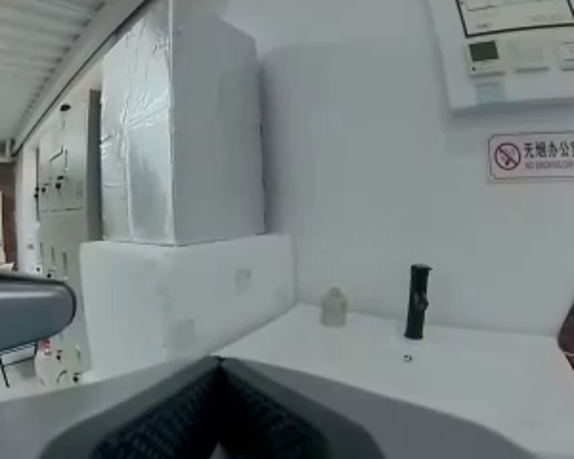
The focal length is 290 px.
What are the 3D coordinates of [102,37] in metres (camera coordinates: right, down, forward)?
(-1.177, -1.312, 1.451)

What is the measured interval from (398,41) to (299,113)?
362 mm

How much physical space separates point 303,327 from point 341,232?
0.29 meters

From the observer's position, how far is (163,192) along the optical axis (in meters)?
0.63

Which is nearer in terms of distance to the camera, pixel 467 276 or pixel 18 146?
pixel 467 276

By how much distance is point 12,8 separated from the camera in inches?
42.98

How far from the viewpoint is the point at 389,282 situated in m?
0.79

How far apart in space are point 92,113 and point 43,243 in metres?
0.87

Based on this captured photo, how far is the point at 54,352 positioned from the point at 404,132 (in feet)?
6.26

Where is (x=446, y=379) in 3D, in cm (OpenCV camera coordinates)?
(30.8, 27.7, 49.9)

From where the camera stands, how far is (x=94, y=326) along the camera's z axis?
73.5 centimetres

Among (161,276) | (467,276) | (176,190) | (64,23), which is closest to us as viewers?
(161,276)

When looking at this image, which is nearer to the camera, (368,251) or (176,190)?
(176,190)

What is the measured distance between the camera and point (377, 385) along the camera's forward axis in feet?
1.64

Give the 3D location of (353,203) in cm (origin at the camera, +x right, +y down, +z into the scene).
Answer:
(18.8, -7.2, 83.0)

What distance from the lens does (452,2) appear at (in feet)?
1.98

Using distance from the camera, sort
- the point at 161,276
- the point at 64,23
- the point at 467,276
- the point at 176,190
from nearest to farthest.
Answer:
the point at 161,276
the point at 176,190
the point at 467,276
the point at 64,23

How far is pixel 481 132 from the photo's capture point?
65.3 centimetres

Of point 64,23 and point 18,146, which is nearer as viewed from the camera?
point 64,23

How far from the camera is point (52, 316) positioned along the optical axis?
0.342 feet

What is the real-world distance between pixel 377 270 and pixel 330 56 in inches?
25.55

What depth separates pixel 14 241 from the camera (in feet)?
11.00

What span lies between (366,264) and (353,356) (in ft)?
0.94
